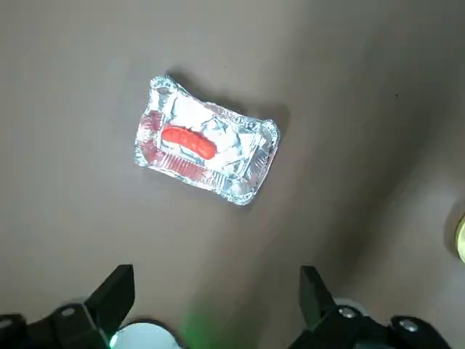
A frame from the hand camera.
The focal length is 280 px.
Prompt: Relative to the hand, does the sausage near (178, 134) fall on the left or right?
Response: Left.

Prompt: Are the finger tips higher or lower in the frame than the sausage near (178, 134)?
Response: Lower.

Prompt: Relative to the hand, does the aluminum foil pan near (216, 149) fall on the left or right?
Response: Left.

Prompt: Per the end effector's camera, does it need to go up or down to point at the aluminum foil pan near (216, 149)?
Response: Up.

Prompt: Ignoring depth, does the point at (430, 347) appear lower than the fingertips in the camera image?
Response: Yes.

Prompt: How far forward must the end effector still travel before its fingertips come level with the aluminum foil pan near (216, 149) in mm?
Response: 361 mm.

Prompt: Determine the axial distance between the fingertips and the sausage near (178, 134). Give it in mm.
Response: 350 mm.

